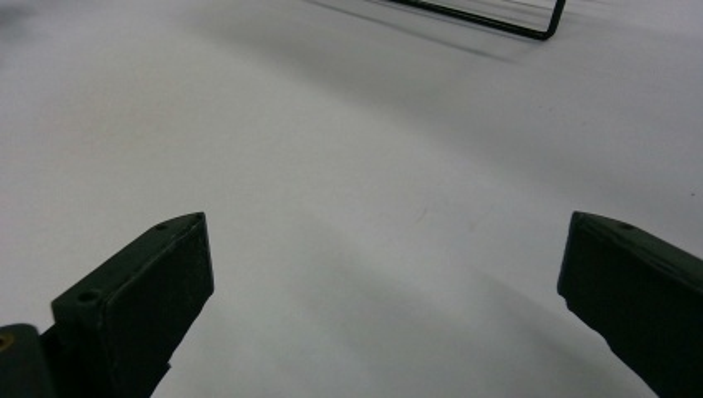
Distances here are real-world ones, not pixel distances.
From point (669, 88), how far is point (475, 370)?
6.19 inches

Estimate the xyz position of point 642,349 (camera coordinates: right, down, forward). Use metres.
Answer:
(0.056, 0.029, 0.069)

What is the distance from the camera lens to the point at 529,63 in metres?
0.19

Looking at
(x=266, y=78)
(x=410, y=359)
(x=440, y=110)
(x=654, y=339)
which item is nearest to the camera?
(x=654, y=339)

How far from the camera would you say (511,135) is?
16.0 centimetres

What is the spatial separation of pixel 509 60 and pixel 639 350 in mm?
163

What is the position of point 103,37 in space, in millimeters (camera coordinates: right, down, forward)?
(-199, -130, 288)

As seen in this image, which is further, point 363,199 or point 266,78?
point 266,78

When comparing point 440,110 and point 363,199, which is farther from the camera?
point 440,110

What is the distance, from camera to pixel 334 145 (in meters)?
0.17

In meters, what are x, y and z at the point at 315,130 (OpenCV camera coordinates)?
(-0.018, -0.035, 0.182)

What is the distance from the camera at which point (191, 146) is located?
0.621 feet

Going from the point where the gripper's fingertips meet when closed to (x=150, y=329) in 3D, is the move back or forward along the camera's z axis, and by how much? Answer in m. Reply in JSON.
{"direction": "back", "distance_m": 0.048}

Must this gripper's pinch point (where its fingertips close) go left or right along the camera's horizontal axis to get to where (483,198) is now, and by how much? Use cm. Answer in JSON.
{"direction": "right", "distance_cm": 4.4}

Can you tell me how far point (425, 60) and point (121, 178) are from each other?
17.4 cm

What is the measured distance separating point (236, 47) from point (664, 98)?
0.790 ft

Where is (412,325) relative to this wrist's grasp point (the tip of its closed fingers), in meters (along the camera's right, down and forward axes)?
(0.011, 0.035, 0.005)

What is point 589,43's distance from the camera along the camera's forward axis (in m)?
0.19

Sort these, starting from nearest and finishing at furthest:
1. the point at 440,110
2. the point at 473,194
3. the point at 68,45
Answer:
the point at 473,194 < the point at 440,110 < the point at 68,45

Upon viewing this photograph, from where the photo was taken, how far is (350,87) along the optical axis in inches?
7.82

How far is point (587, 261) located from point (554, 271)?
46mm

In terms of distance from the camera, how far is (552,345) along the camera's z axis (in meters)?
0.11

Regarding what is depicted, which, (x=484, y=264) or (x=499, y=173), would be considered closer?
(x=484, y=264)

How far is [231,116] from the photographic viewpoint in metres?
0.20

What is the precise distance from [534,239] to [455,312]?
1.60 inches

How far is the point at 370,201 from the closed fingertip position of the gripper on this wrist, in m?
0.04

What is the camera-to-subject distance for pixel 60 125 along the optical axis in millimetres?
221
